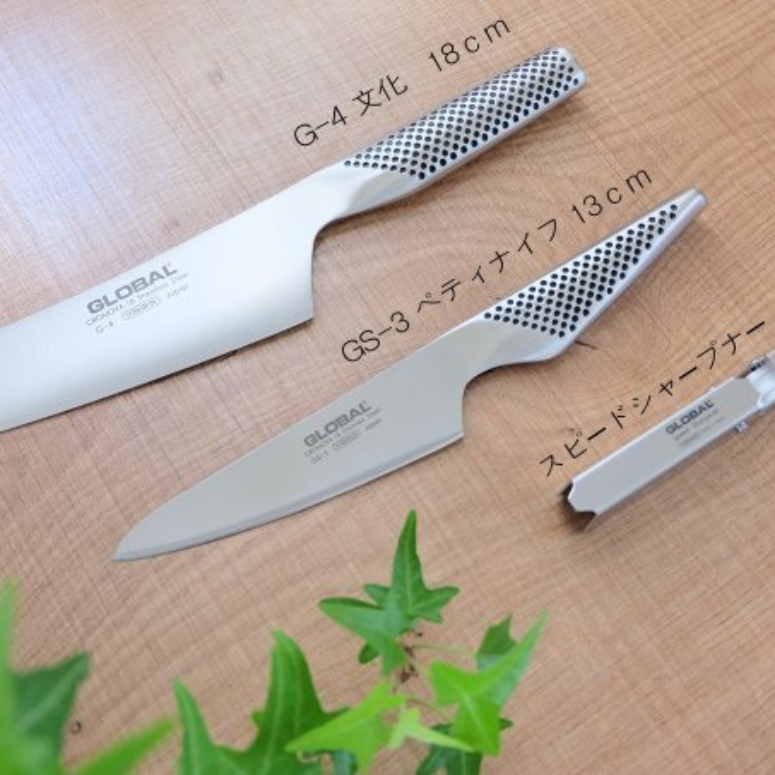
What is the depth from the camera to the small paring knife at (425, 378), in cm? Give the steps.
Edge pixels: (117, 559), (704, 204)
Actual size across the view ≈ 23.9 cm
Apparent size = √((704 − 117)² + (559 − 204)²) = 686 px
Focal length ≈ 1130 px
Depth = focal length × actual size ÷ apparent size = 1130 × 23.9 ÷ 686 = 39.4 cm
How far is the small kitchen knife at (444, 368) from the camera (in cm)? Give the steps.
Edge pixels: (117, 558), (705, 201)
Actual size across the view ≈ 24.0 cm
Apparent size = √((705 − 117)² + (558 − 201)²) = 688 px
Depth = focal length × actual size ÷ apparent size = 1130 × 24.0 ÷ 688 = 39.4 cm
